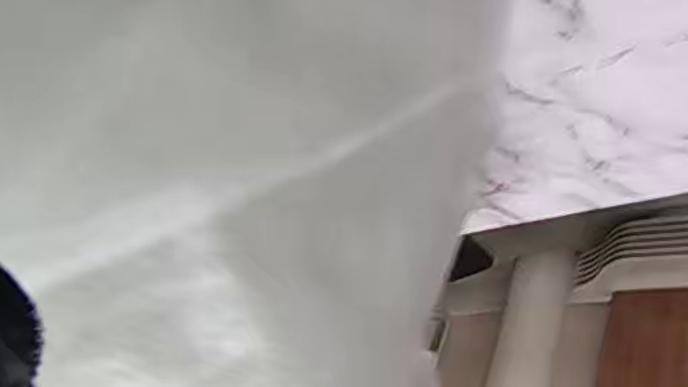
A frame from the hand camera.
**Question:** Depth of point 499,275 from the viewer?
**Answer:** ~593 millimeters

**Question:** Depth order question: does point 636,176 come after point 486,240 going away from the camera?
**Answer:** no

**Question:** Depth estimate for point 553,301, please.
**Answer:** ~530 millimeters

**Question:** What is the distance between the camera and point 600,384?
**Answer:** ~466 millimeters

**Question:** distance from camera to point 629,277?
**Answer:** ~496 millimeters

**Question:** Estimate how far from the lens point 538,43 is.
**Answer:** ~377 millimeters

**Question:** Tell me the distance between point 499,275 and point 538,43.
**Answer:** ~261 millimeters

